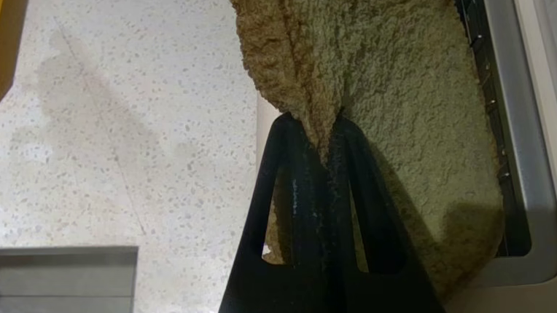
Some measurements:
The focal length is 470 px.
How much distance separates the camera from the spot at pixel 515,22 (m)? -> It's 0.204 meters away.
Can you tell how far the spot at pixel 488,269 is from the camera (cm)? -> 17.1 centimeters, roughly.
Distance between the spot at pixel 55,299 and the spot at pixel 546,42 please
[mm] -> Around 1284 millimeters, point to point.
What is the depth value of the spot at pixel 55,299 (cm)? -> Looks like 120.1 centimeters.
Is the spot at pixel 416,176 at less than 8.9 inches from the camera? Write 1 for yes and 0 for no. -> 1
